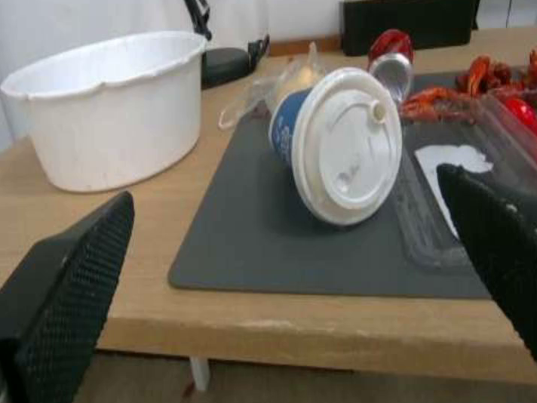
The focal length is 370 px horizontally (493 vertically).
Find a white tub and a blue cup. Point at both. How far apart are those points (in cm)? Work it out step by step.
White tub: at (110, 106), depth ≈ 35.5 cm
Blue cup: at (281, 130), depth ≈ 32.4 cm
Difference in the image plane ≈ 16.4 cm
Depth difference = 35.5 - 32.4 = 3.1 cm
Total distance = √(difference in the image plane² + depth difference²) = √(16.4² + 3.1²) = 16.7 cm
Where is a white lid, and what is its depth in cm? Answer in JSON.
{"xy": [347, 138], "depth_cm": 26.6}
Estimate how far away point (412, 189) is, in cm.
30.9
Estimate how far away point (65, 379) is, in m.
0.080
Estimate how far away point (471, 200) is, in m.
0.099
